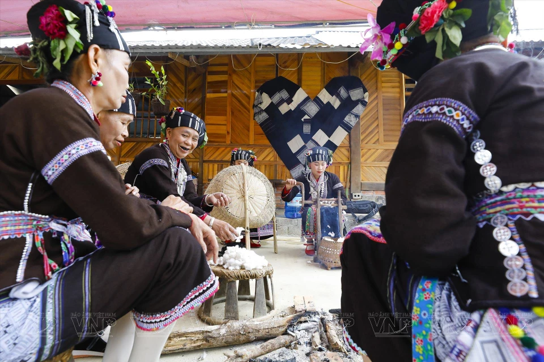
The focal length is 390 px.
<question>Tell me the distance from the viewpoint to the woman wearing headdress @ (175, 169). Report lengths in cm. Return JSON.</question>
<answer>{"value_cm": 224.5}</answer>
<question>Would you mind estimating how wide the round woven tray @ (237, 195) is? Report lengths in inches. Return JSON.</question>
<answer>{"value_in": 21.3}</answer>
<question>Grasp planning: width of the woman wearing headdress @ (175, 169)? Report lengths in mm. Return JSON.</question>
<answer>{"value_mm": 482}</answer>
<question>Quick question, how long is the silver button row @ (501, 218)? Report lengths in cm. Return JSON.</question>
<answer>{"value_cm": 38.6}</answer>
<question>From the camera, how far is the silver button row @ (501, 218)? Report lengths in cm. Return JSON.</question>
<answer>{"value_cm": 89.8}</answer>
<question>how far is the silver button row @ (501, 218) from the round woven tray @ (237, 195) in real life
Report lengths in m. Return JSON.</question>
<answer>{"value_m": 2.209}</answer>
